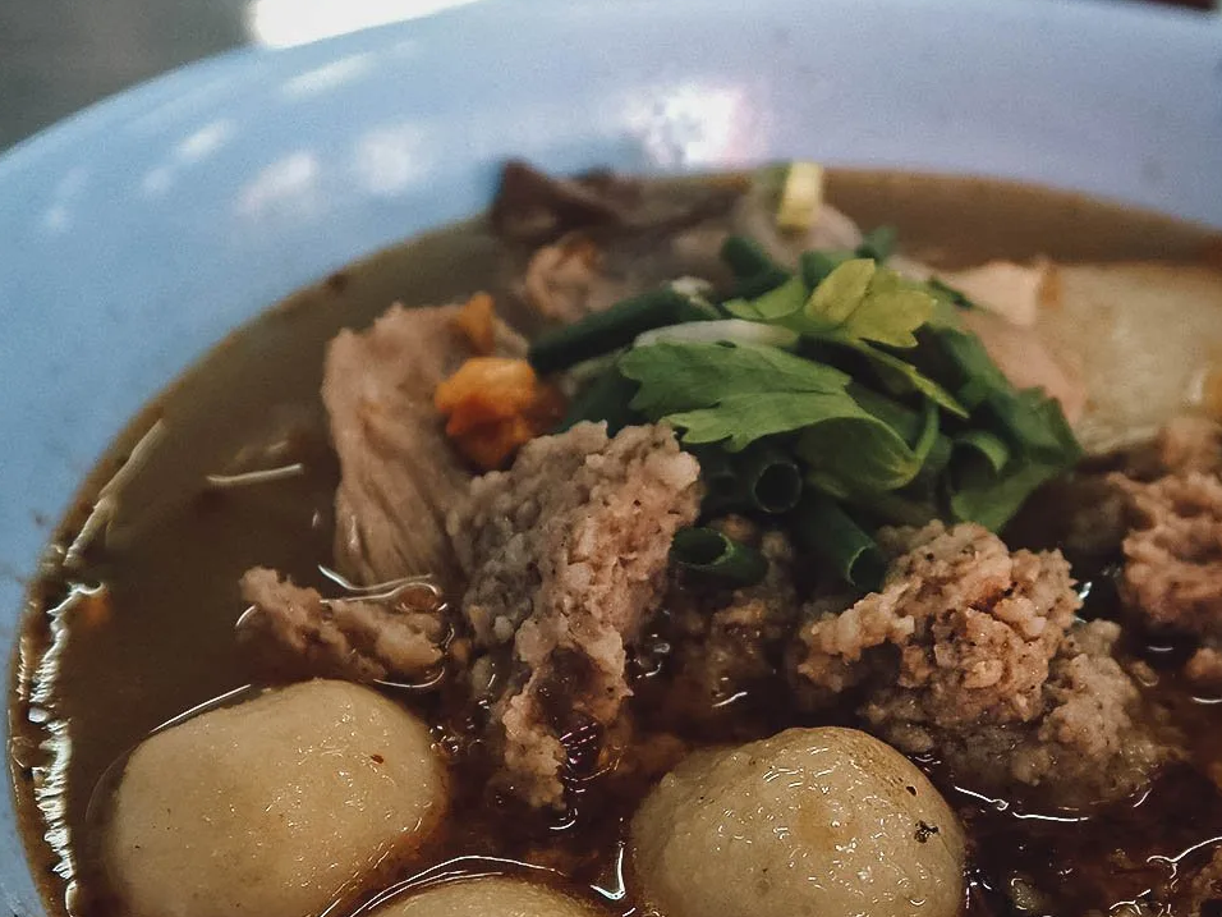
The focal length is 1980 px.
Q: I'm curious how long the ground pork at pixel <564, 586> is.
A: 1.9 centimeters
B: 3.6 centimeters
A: B
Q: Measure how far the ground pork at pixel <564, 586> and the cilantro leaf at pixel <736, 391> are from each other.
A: 3.0 centimeters
